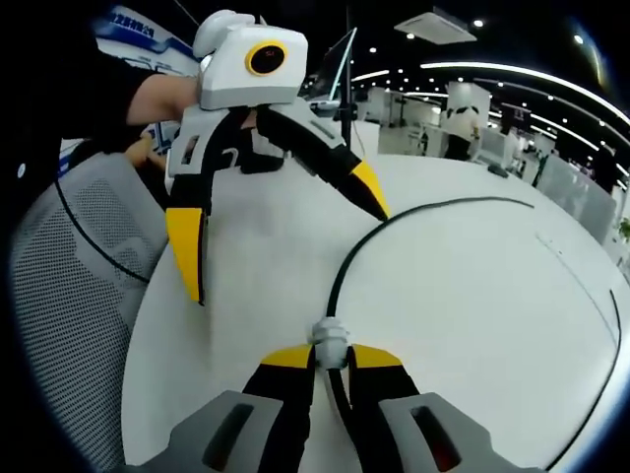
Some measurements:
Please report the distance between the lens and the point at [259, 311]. Its depth is about 0.144 metres.
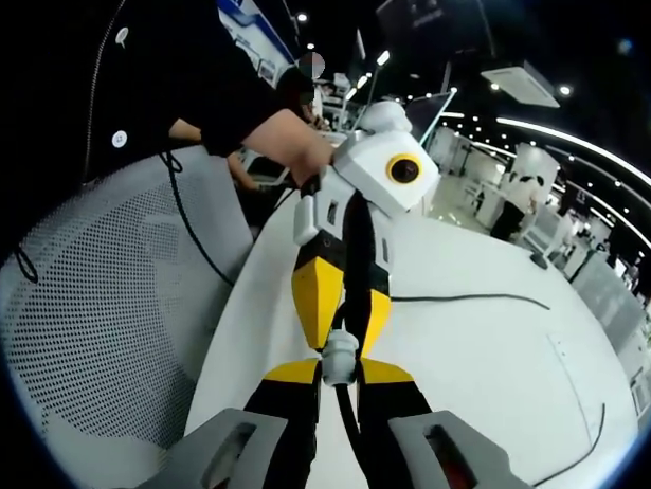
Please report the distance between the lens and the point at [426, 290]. Its depth is about 0.326 metres.
